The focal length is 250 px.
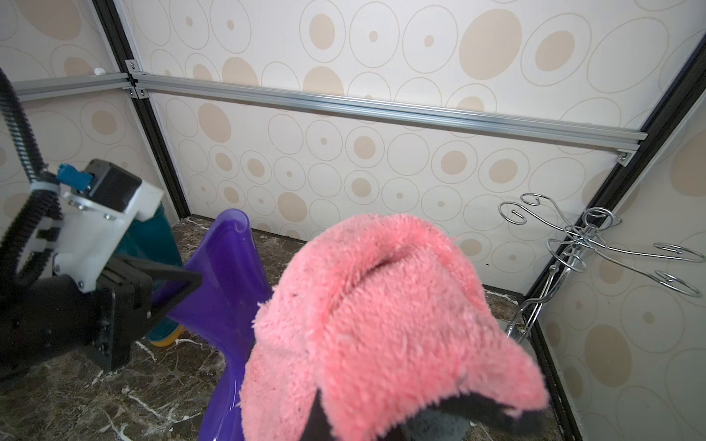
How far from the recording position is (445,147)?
1.920ft

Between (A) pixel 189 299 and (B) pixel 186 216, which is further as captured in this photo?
(B) pixel 186 216

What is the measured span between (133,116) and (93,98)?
98mm

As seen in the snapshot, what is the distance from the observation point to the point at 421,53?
0.499 meters

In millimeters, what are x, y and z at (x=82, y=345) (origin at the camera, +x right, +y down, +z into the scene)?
(-206, 90, 188)

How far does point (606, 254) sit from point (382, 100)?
0.575 metres

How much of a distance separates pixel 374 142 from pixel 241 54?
0.376m

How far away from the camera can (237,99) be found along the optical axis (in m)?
0.632

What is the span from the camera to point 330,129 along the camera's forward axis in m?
0.637

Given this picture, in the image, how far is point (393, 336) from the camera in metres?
0.065

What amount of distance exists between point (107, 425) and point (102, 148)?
0.613m

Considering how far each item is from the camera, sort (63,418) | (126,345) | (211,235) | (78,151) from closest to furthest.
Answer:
1. (126,345)
2. (211,235)
3. (63,418)
4. (78,151)

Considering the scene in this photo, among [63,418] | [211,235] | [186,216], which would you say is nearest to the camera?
[211,235]

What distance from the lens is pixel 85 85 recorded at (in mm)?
580

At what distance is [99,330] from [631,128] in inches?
32.40

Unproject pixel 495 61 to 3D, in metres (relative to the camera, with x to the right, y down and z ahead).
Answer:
(0.278, -0.283, 0.474)

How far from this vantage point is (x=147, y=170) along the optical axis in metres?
0.789

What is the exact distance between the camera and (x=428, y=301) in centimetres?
7.0

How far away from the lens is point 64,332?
0.174 meters

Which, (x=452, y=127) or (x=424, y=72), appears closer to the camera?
(x=424, y=72)

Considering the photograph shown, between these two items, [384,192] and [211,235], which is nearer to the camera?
[211,235]

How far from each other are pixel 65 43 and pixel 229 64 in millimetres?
348

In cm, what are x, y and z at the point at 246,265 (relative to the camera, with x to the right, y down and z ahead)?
(-16.1, 6.6, 37.5)
